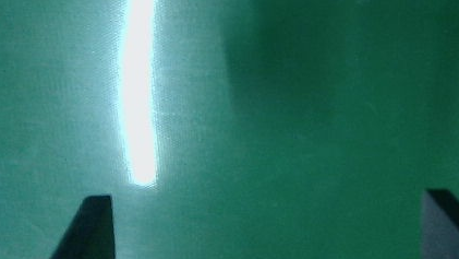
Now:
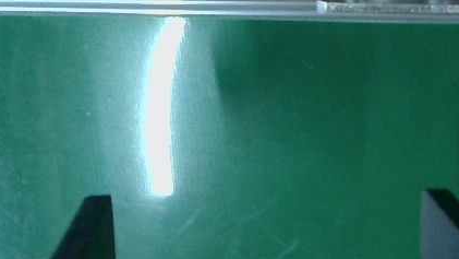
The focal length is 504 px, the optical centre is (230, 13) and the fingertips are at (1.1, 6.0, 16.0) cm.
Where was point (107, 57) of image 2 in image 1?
[83, 27]
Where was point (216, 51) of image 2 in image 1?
[189, 16]
